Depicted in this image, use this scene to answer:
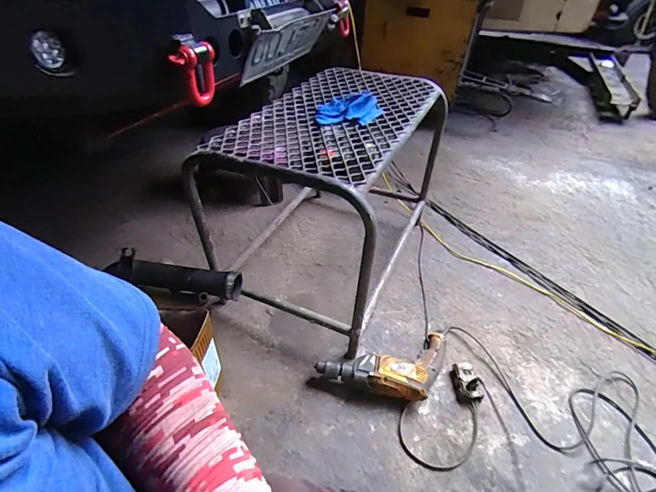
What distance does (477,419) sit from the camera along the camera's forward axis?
2.765ft

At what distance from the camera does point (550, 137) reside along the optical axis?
208.2cm

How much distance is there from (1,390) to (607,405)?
113.8 centimetres

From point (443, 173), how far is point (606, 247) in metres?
0.691

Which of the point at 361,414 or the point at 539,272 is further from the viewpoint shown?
the point at 539,272

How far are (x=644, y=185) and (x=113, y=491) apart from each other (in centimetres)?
223.5

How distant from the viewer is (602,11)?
6.756 ft

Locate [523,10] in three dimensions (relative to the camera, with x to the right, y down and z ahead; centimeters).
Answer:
(112.9, -136.3, 208.6)

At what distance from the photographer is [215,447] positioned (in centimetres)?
27.1

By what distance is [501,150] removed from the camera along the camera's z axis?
189.7cm

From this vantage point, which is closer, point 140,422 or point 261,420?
point 140,422

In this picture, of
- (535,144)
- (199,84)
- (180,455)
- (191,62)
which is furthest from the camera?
(535,144)

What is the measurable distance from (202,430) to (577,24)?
9.161 ft

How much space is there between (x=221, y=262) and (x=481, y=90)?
5.528 ft

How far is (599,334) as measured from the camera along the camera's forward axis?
1.033 m

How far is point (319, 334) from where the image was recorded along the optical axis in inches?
39.27

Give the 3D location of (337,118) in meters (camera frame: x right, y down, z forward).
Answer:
(0.024, -0.312, 0.880)

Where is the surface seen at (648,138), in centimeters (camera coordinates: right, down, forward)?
(187.1, -62.9, 211.0)

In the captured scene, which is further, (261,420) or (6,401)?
(261,420)

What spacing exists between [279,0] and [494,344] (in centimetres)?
108.7

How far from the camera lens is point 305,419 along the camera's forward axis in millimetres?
830

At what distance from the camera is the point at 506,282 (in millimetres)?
1190

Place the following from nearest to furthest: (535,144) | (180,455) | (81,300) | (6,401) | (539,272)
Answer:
(6,401), (81,300), (180,455), (539,272), (535,144)
